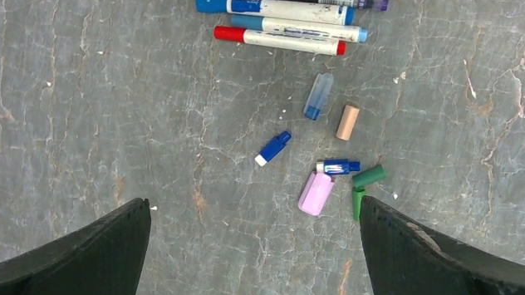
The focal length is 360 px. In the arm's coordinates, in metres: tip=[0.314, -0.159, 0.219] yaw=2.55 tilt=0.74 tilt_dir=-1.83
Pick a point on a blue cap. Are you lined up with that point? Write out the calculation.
Blue cap: at (212, 3)
Where the gripper would land if lowered vertically: (316, 138)
Offset right in the picture ≈ -0.095 m
Offset up in the picture ≈ 0.123 m
Picture right, in the arm's axes = (cos(yaw), sin(yaw)) = (cos(2.55), sin(2.55)) = (-0.830, 0.558)
Picture up, in the arm's axes = (-sin(yaw), cos(yaw)) = (-0.558, -0.830)
Move = offset right * picture right + offset up * picture up = -0.095 * (-0.830, 0.558) + 0.123 * (-0.558, -0.830) = (0.010, -0.155) m
New position = tip + move = (0.314, -0.159) + (0.010, -0.155) = (0.324, -0.314) m
Distance to move = sqrt(0.010^2 + (-0.155)^2) = 0.155 m
Lined up (within 0.02 m)? 0.155 >= 0.02, so no
